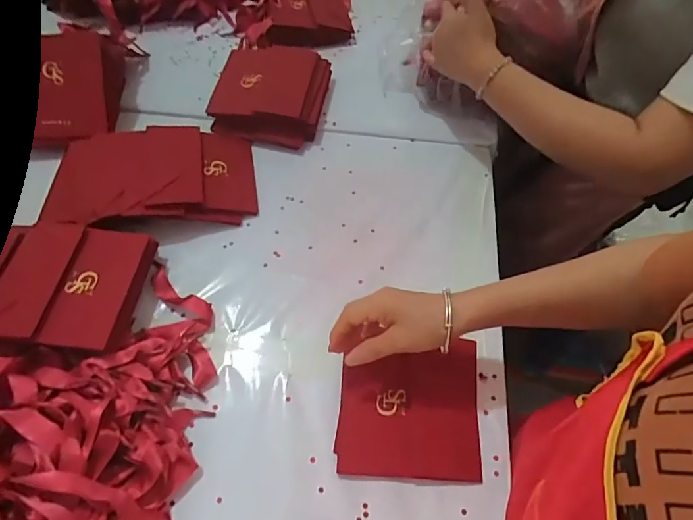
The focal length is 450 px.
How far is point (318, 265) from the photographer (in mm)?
559

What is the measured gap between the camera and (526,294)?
15.06 inches

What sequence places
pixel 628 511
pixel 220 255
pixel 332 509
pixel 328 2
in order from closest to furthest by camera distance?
pixel 628 511, pixel 332 509, pixel 220 255, pixel 328 2

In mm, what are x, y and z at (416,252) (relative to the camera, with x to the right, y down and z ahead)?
(90, -10, 574)

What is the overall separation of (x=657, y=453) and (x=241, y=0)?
91.5 centimetres

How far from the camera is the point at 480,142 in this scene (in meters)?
0.66

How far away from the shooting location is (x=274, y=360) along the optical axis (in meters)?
0.49

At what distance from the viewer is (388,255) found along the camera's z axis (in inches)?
22.40

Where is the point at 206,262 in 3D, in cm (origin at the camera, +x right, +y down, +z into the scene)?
(-17.1, 0.4, 55.0)

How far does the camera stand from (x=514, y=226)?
824 mm

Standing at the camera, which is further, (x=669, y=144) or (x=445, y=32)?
(x=445, y=32)

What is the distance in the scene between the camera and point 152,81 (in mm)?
716

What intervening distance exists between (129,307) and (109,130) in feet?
0.93

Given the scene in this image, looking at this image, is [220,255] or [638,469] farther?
[220,255]

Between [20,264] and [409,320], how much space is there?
433 mm

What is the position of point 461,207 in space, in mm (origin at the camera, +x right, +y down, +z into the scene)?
(158, -72, 612)

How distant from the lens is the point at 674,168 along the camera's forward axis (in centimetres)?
49.1

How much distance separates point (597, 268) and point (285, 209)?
37.9 cm

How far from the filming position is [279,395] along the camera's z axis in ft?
1.55

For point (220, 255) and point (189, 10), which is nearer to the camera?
point (220, 255)

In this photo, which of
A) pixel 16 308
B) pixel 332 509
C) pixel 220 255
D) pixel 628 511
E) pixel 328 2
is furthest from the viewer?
pixel 328 2

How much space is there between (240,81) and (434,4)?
1.013 feet

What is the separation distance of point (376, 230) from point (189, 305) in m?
0.25
